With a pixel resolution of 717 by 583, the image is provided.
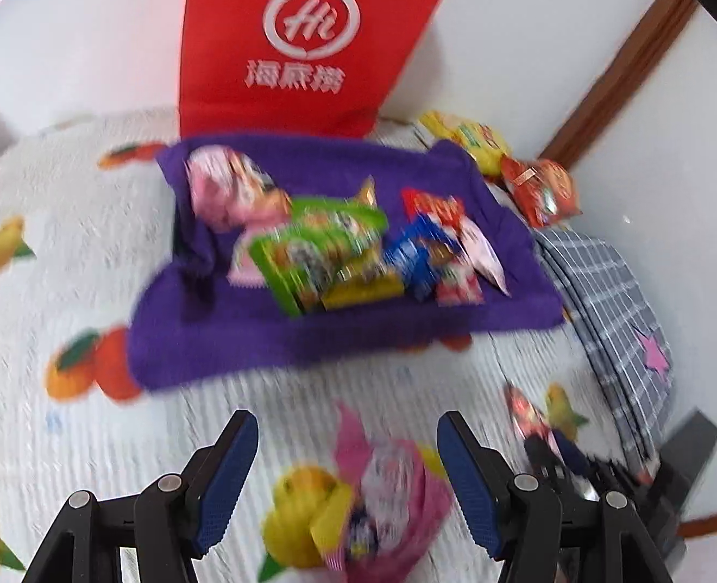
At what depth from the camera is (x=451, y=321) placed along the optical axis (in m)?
0.241

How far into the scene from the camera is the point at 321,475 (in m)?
0.174

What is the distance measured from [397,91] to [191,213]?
1.249ft

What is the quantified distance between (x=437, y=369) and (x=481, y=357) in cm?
4.9

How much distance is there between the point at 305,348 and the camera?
0.649 feet

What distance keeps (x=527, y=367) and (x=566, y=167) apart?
57.7 centimetres

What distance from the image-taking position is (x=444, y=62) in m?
0.408

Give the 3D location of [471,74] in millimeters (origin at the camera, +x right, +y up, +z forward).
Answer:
(181, 356, 433)

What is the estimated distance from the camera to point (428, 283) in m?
0.263

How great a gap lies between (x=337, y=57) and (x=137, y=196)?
22.7 centimetres

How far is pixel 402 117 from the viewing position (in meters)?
0.488

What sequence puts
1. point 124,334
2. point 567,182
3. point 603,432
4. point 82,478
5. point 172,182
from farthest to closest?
point 567,182
point 603,432
point 172,182
point 124,334
point 82,478

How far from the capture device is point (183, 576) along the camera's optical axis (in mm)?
38

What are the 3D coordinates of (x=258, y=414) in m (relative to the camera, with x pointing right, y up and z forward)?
(-0.060, -0.073, 0.183)

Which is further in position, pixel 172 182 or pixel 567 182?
pixel 567 182

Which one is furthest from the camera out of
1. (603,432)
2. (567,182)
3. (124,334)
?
(567,182)

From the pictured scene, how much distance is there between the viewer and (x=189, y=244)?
209 millimetres

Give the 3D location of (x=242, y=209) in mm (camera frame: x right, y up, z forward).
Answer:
(-81, 59, 220)

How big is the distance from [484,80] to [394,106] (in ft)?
0.544

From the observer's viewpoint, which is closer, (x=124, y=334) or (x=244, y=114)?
(x=124, y=334)

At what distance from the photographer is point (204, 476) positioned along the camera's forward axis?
0.070 m

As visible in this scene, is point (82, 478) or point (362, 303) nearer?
point (82, 478)

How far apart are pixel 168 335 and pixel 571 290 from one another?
1.324ft
